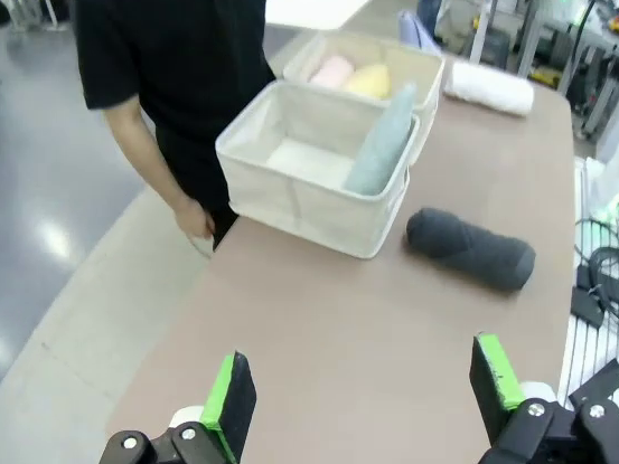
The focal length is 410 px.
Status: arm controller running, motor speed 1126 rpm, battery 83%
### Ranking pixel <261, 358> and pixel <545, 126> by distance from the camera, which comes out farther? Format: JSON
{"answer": "pixel <545, 126>"}

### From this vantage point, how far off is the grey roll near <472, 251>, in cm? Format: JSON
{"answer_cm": 57.9}

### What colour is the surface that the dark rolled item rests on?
Light brown or tan

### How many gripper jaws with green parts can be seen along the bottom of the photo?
Two

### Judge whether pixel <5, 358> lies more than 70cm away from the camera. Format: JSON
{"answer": true}

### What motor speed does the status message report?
The status message reports a motor speed of 1126 rpm.

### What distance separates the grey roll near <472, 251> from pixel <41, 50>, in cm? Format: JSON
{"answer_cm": 431.4}

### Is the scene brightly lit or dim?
Brightly lit

